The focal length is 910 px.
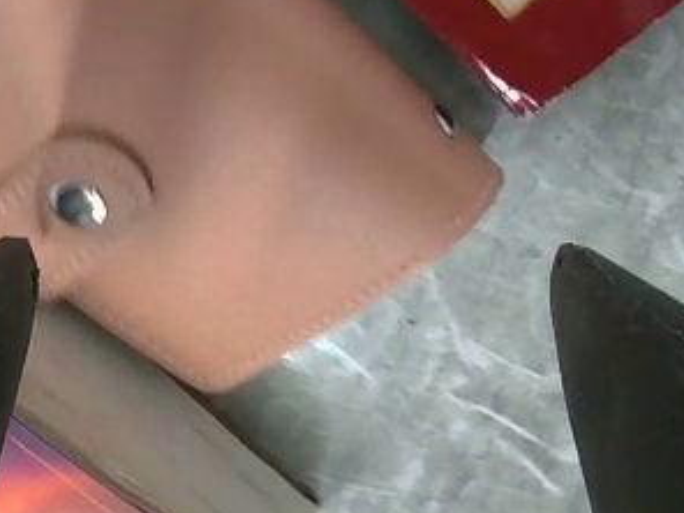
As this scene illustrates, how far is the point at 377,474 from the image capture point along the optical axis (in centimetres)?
22.0

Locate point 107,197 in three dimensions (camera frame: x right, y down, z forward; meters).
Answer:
(-0.041, -0.010, 0.157)

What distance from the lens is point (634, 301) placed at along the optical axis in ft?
0.377

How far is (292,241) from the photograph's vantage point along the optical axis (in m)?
0.164

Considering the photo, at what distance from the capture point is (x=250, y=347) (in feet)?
0.588

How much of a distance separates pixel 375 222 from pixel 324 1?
4.0cm

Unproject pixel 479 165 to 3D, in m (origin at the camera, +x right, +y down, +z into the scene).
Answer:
(0.024, -0.016, 0.160)

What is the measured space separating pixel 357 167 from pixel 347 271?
2.2 cm

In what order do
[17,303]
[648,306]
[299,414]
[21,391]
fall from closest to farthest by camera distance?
[648,306] < [17,303] < [21,391] < [299,414]

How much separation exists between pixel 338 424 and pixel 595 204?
7.7cm

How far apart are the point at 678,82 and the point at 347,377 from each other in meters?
0.093

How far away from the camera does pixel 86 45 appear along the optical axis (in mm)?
143

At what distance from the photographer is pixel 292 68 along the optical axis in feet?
0.476

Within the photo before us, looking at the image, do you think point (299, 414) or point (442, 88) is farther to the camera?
point (299, 414)

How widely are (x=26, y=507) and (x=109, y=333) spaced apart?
36mm

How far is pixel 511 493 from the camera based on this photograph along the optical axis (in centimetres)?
22.3

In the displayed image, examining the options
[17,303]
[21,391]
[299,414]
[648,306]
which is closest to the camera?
[648,306]

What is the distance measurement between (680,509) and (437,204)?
0.074 m

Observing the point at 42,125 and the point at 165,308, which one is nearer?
the point at 42,125

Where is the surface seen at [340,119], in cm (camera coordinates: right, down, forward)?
(0.0, -2.3, 15.0)

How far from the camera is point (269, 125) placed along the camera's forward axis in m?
0.151

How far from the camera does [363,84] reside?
14.8 centimetres

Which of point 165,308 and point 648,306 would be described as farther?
point 165,308
